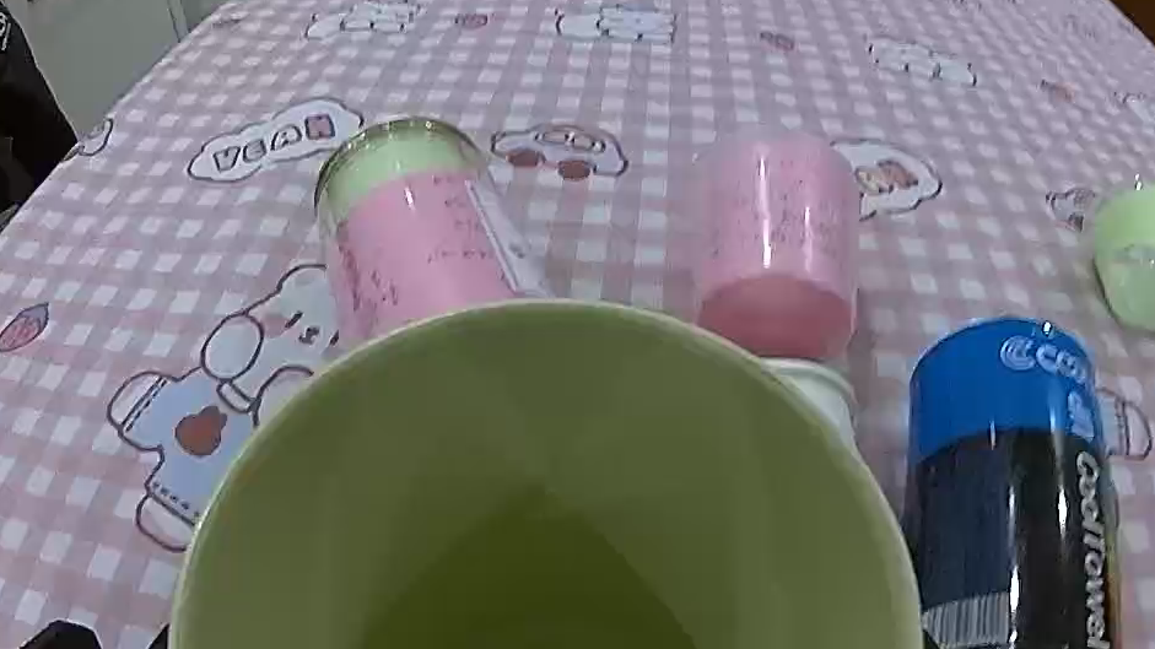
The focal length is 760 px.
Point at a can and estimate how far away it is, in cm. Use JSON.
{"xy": [419, 236], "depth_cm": 22.3}
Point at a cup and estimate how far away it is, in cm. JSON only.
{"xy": [548, 617], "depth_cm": 13.8}
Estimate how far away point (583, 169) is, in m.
0.355
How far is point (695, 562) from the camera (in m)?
0.114
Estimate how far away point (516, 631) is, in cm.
13.8
